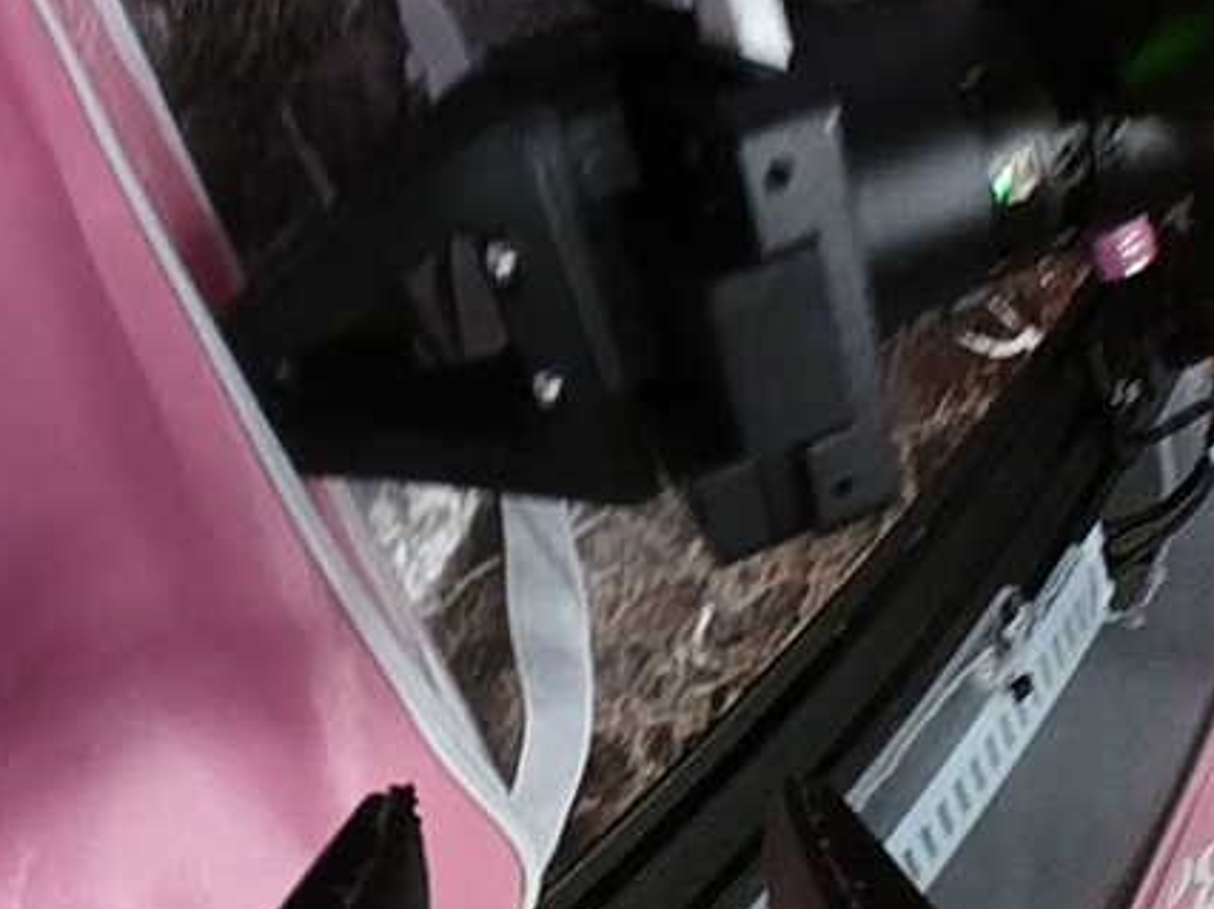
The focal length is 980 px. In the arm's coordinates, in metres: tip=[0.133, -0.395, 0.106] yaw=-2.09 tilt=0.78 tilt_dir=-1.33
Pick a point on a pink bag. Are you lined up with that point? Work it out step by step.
Pink bag: pixel (35, 616)
Where the gripper would land if it went straight down: (337, 670)
Offset right in the image ~ -0.050 m
Offset up in the image ~ 0.012 m
Image right, in the arm's axes = (cos(yaw), sin(yaw)) = (cos(-2.09), sin(-2.09)) = (-0.496, -0.868)
Image up, in the arm's axes = (-sin(yaw), cos(yaw)) = (0.868, -0.496)
Move = offset right * image right + offset up * image up = -0.050 * (-0.496, -0.868) + 0.012 * (0.868, -0.496) = (0.035, 0.037) m
Goal = tip + move = (0.133, -0.395) + (0.035, 0.037) = (0.168, -0.358) m
Length of the move = sqrt(0.035**2 + 0.037**2) = 0.051 m
Lined up (within 0.02 m)? 0.051 >= 0.02, so no
